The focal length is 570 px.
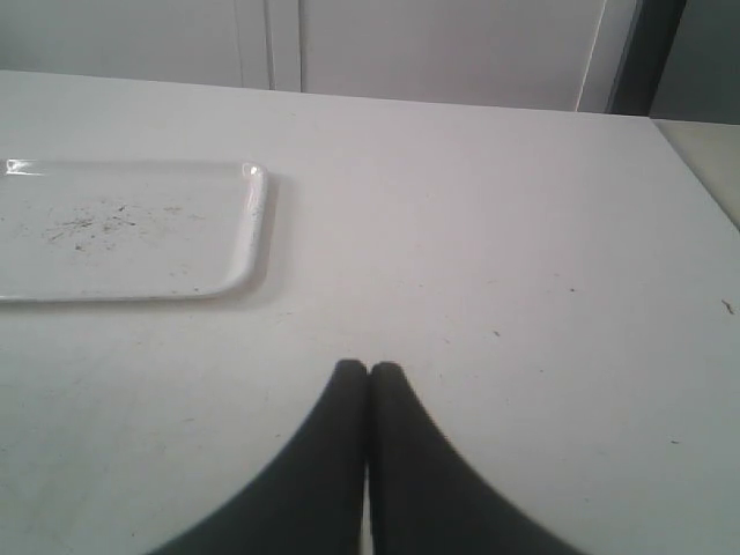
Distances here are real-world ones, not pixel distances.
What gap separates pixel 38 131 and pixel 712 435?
638mm

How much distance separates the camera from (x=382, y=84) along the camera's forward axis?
1.13 meters

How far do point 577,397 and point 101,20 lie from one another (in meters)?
1.19

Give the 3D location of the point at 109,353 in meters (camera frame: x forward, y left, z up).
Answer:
(0.344, 0.155, -0.060)

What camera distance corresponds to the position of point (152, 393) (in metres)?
0.32

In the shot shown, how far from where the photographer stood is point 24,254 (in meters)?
0.42

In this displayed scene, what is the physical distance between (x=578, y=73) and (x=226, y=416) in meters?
0.99

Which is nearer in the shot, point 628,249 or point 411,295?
point 411,295

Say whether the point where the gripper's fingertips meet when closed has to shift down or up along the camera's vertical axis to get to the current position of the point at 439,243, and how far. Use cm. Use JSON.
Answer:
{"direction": "up", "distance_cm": 3.9}

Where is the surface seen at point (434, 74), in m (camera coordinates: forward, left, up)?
(1.101, -0.126, 0.343)

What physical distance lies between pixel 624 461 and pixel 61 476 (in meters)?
0.28

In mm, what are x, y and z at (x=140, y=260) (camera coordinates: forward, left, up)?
(417, 166, -6)

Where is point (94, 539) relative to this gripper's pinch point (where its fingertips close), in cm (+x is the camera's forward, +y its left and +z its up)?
(13.3, 12.0, -9.4)

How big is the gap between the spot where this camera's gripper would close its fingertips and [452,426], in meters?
0.20

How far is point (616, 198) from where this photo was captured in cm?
51.6

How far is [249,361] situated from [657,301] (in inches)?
11.02

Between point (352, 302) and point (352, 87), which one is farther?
point (352, 87)

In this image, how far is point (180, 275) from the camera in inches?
15.94

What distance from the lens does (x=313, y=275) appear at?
41.1cm

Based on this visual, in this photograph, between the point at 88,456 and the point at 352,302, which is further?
the point at 352,302

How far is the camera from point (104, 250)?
16.75 inches

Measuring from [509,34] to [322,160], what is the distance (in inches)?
25.32

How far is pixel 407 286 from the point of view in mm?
404

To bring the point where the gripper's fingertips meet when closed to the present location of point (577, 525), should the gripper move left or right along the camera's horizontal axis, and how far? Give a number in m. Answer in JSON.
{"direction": "right", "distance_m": 0.097}

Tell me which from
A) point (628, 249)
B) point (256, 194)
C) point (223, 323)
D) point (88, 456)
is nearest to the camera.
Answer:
point (88, 456)

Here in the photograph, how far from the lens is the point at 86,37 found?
46.49 inches

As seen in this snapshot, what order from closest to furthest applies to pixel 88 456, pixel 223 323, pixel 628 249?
pixel 88 456 < pixel 223 323 < pixel 628 249
